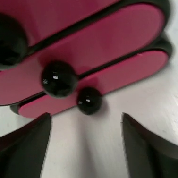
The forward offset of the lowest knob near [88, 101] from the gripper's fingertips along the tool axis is 1.6 in.
